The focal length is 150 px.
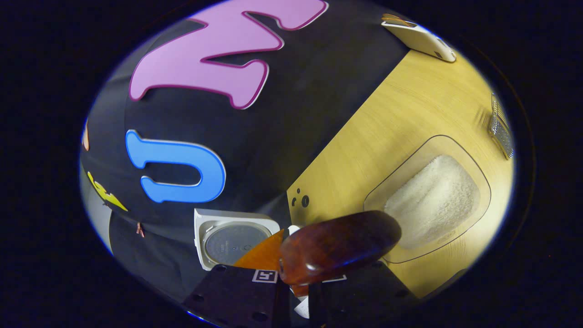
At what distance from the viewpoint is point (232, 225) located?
0.287m

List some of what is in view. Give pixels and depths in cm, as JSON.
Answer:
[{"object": "table", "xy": [378, 127], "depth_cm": 36.5}]

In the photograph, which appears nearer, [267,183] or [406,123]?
[406,123]

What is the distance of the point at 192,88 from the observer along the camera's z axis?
173mm

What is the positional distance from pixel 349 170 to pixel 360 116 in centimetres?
21.4

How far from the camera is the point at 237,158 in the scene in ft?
1.195

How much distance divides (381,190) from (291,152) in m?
0.285

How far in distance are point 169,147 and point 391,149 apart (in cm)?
54.1

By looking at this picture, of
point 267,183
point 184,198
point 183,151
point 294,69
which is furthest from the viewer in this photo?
point 267,183

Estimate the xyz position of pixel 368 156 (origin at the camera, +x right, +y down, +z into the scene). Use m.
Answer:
(0.224, -0.040, 0.388)

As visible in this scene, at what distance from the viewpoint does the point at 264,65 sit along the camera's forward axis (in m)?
0.196

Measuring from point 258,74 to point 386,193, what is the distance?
39.3 cm

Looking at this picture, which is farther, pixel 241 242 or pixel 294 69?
pixel 241 242

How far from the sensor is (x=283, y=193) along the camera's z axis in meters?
0.671

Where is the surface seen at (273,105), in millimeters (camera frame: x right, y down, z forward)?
(-40, -150, 283)

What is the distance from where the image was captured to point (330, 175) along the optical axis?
520 millimetres

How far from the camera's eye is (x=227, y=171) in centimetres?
38.4

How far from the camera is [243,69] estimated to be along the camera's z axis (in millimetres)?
185
